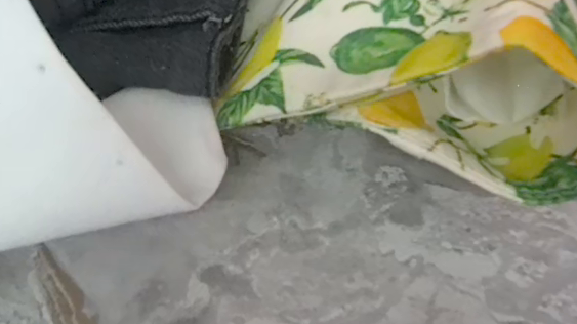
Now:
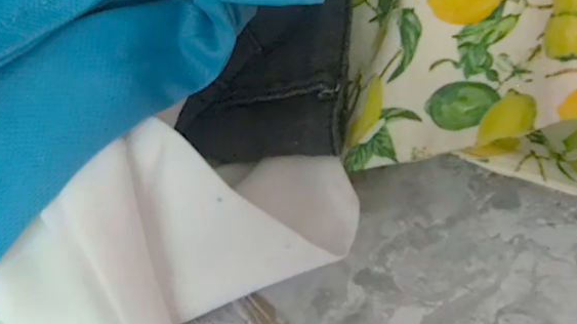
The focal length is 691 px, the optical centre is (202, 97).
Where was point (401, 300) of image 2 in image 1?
[256, 311]
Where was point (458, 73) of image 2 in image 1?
[376, 17]
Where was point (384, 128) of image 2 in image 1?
[276, 72]
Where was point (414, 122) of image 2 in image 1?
[314, 67]
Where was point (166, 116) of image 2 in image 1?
out of view
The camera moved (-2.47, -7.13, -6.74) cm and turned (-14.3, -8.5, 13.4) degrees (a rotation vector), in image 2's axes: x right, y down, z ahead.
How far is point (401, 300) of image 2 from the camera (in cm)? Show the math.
In image 1: (256, 311)
Lens distortion: small, but non-square pixels can throw off triangulation
Depth ≈ 25.6 cm
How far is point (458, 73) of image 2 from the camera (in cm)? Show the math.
In image 1: (376, 17)
Lens distortion: small
With the camera's turn undone = (376, 17) rotated by (14.3, 8.5, -13.4) degrees = (459, -232)
Disparity in y = -232 - 73 = -305 px
Pixels from centre = -232 - 97 = -329 px
Depth = (focal length · move down - pixels from centre · move ahead) / disparity = (691 · (-7.13) - (-329) · (-6.74)) / (-305) = (-4926.83 - 2217.46) / (-305) = -7144.29 / (-305) = 23.4 cm
